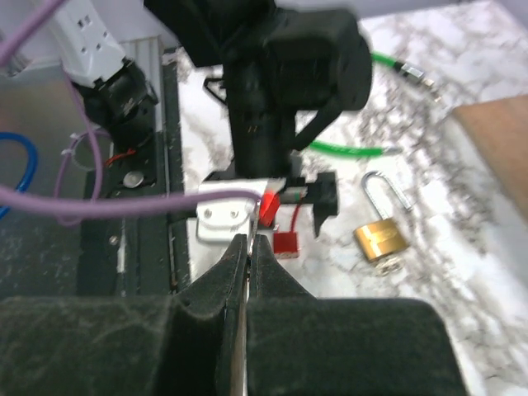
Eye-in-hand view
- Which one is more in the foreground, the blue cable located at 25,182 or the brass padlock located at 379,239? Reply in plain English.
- Looking at the blue cable located at 25,182 and the brass padlock located at 379,239, the camera sits closer to the brass padlock.
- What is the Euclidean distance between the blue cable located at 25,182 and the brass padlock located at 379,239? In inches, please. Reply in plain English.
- The actual distance between the blue cable located at 25,182 and the brass padlock located at 379,239 is close to 21.1 inches.
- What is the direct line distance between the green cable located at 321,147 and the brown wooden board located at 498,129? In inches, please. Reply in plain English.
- A straight line from the green cable located at 321,147 to the brown wooden board located at 498,129 would be 11.1 inches long.
